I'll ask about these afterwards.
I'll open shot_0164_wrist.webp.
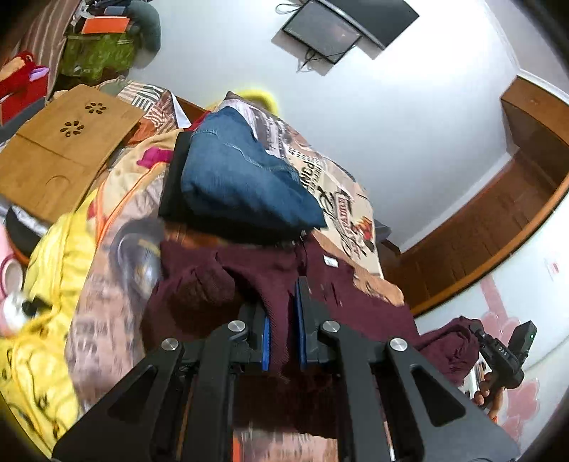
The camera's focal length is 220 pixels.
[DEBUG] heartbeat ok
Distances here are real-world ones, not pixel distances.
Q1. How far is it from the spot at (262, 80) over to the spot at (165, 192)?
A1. 1206 mm.

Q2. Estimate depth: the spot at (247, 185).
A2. 284 mm.

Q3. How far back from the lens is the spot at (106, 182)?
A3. 308 mm.

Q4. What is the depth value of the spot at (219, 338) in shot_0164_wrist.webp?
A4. 69 mm.

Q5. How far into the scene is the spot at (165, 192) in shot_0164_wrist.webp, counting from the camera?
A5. 314 mm.

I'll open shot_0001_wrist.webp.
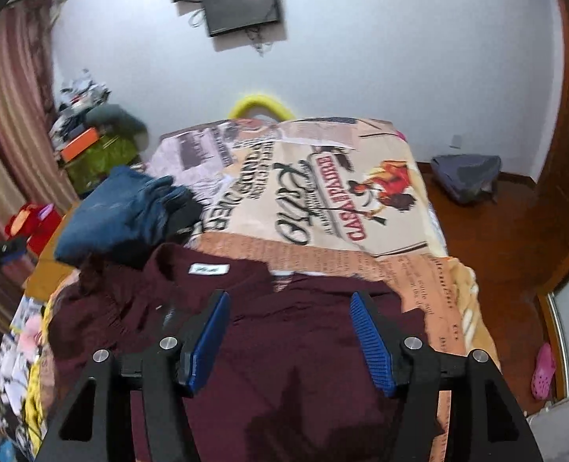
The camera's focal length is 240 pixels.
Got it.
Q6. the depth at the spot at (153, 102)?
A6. 1286 mm.

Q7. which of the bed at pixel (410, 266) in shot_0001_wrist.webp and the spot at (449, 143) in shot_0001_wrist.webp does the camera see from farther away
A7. The spot at (449, 143) in shot_0001_wrist.webp.

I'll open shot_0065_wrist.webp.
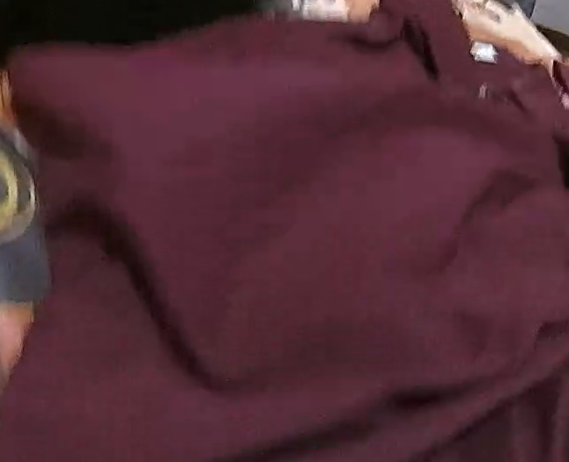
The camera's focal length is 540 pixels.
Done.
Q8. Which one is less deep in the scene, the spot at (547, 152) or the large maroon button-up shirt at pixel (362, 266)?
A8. The large maroon button-up shirt at pixel (362, 266).

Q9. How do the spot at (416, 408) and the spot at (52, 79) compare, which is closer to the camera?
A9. The spot at (416, 408).

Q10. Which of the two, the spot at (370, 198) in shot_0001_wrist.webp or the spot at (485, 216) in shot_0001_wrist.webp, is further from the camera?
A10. The spot at (485, 216) in shot_0001_wrist.webp.

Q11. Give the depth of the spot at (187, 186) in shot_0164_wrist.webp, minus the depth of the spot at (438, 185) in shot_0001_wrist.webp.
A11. -998 mm.

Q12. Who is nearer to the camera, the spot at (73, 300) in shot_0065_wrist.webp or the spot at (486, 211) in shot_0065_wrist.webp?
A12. The spot at (73, 300) in shot_0065_wrist.webp.

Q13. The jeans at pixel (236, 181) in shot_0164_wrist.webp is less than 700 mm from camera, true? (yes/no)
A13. Yes.

